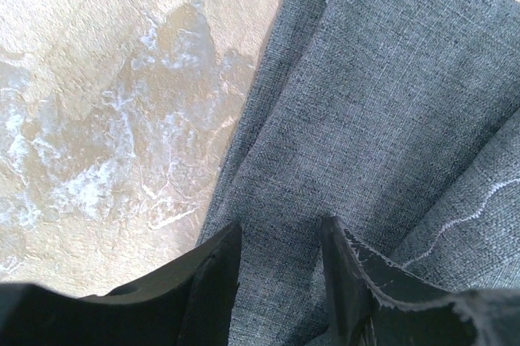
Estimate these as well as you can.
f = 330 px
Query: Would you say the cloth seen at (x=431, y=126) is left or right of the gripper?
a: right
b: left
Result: a
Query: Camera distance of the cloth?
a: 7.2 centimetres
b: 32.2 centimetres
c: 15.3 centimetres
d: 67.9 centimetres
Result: c
